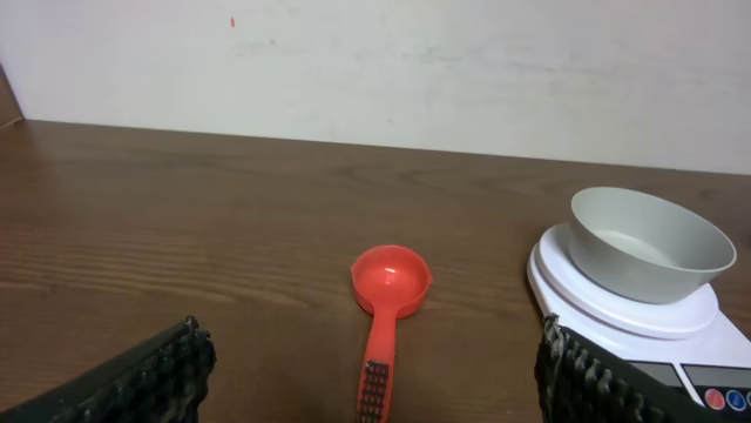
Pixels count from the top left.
how far r the fingers from the red scoop at pixel (387, 293) Answer: Around 23.4 centimetres, I'd say.
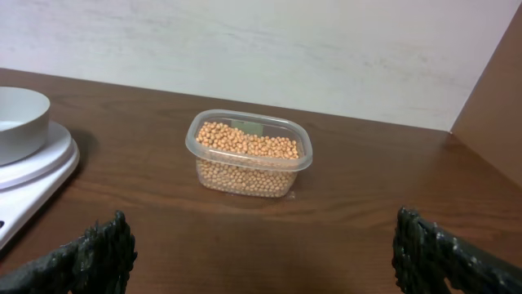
how far r the fingers from the beans at pixel (245, 145) Answer: Around 25.9 centimetres, I'd say.
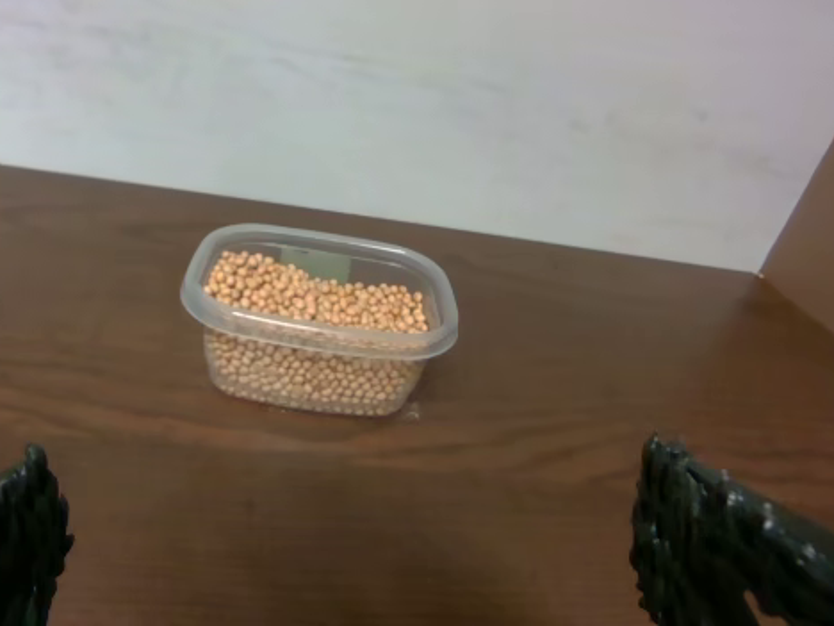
how far r the fingers from the beans at pixel (316, 304) Answer: Around 26.0 centimetres, I'd say.
